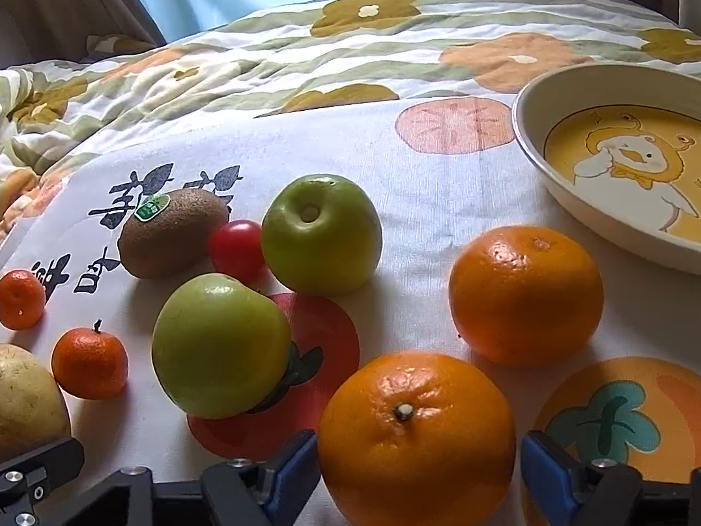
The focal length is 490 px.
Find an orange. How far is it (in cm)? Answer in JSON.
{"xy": [416, 437], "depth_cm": 11.3}
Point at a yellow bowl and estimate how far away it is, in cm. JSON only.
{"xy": [677, 169], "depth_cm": 24.8}
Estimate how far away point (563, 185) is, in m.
0.20
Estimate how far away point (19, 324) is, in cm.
21.8
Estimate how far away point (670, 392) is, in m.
0.17
